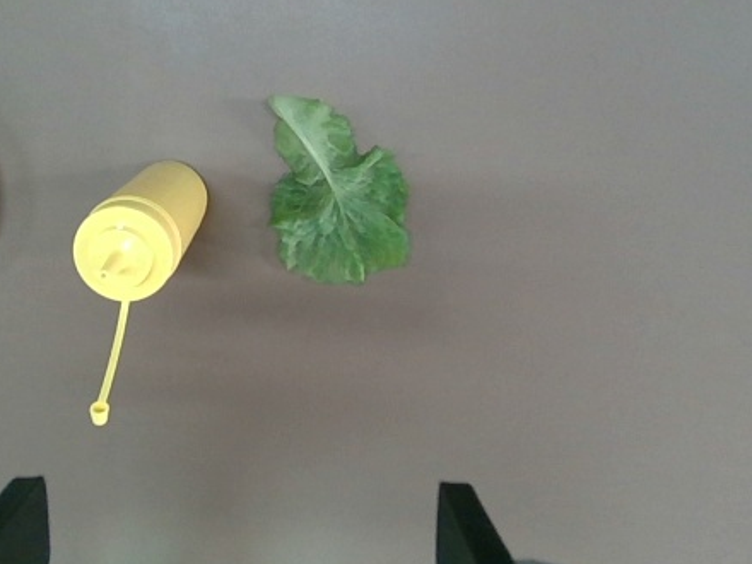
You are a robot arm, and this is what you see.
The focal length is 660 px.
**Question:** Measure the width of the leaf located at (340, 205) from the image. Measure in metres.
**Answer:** 0.112 metres.

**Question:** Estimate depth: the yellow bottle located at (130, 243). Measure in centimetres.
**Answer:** 39.5 centimetres.

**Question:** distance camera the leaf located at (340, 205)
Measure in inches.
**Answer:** 21.5 inches.

